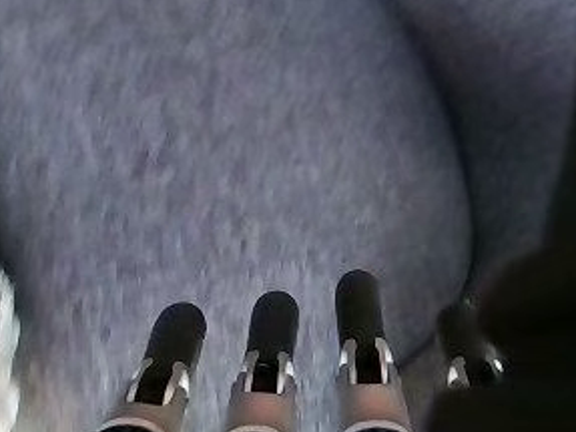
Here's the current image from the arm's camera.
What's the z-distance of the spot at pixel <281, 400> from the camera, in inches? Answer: 4.7 inches
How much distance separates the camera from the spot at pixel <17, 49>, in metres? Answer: 0.391 metres
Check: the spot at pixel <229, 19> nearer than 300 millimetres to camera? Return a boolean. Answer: false
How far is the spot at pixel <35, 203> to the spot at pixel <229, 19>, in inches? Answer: 8.8 inches
